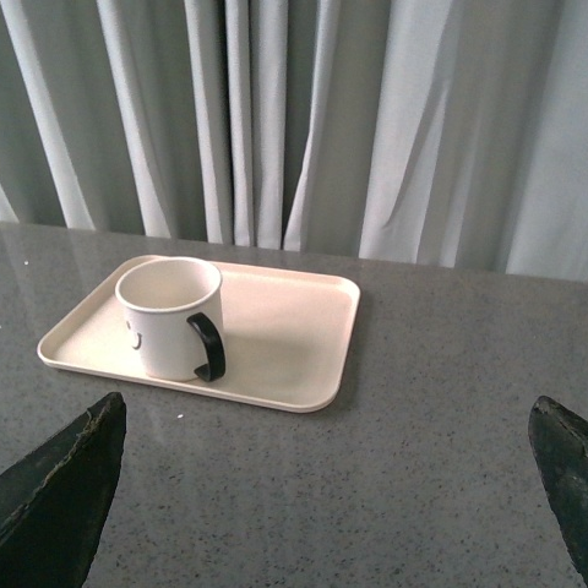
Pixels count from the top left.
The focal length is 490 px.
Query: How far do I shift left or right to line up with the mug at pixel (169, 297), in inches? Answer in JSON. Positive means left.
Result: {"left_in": 5.1}
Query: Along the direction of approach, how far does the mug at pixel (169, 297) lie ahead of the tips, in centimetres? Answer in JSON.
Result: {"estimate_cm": 35.1}
